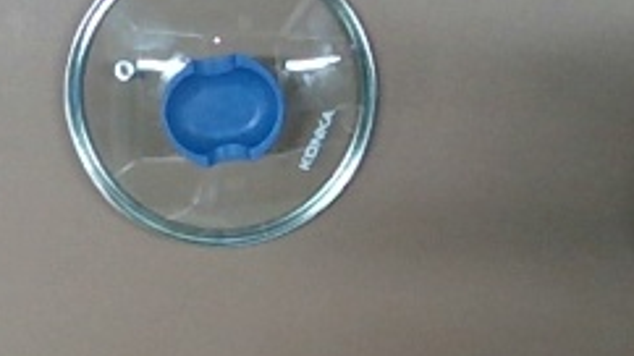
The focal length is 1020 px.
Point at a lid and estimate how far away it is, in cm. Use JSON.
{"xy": [221, 69], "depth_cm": 51.9}
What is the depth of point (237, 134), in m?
0.519
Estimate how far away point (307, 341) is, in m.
0.604
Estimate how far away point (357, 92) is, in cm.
57.2
